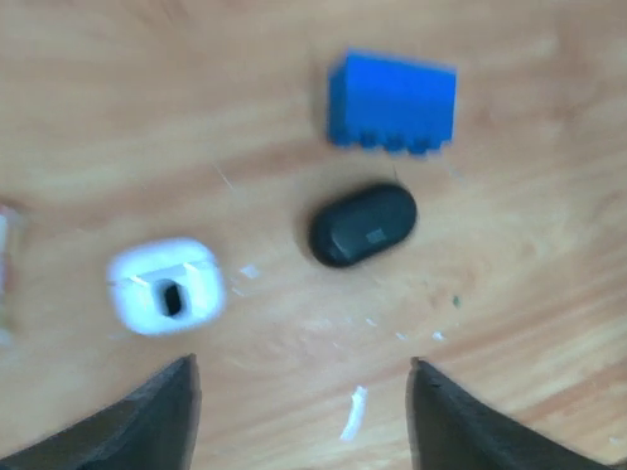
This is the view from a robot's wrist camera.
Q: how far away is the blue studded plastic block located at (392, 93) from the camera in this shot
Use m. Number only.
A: 0.287
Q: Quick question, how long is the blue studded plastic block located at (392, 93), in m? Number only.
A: 0.067
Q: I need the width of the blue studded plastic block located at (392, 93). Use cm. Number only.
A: 4.6
